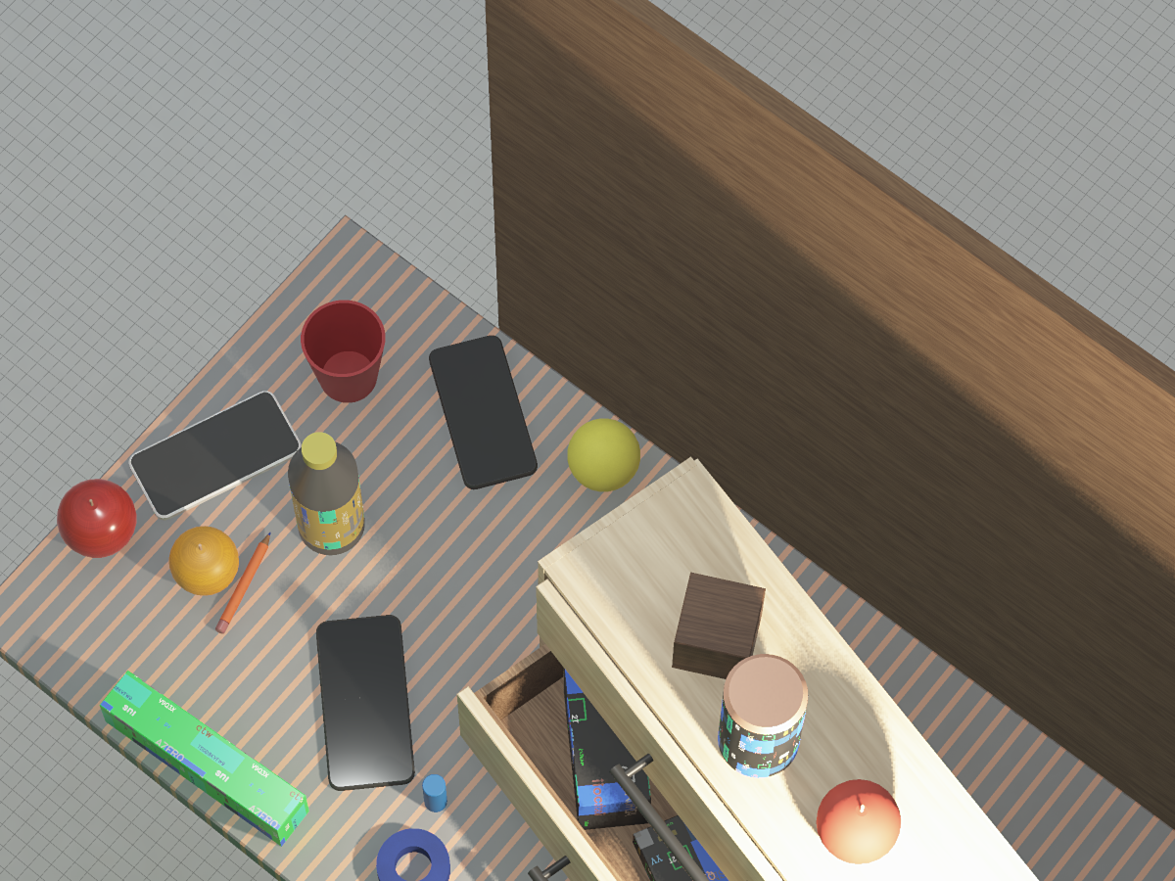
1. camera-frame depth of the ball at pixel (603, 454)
3.22 m
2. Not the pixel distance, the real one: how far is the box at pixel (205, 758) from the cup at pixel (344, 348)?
0.42 m
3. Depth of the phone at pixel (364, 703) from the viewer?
3.19 m
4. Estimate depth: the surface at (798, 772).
2.90 m
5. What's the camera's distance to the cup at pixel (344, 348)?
3.32 m
